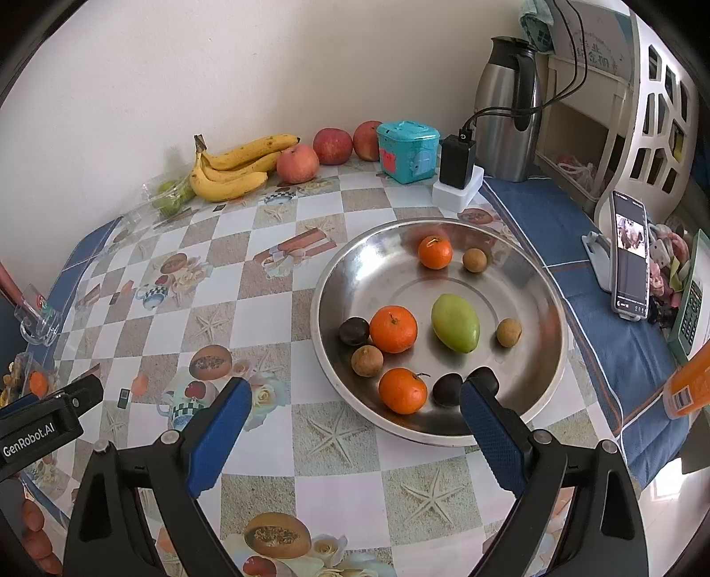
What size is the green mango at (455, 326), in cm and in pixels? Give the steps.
True size ≈ 4.9 cm
Endpoints: (455, 294), (455, 352)
Apparent size = 352 - 294 = 58 px
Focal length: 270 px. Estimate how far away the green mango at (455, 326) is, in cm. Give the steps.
Distance = focal length * true size / apparent size = 270 * 4.9 / 58 = 22.8 cm
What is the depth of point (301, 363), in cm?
23.7
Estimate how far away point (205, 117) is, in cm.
40.6
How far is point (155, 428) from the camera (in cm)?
20.1
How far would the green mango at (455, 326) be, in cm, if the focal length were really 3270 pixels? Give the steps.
Distance = focal length * true size / apparent size = 3270 * 4.9 / 58 = 276.3 cm
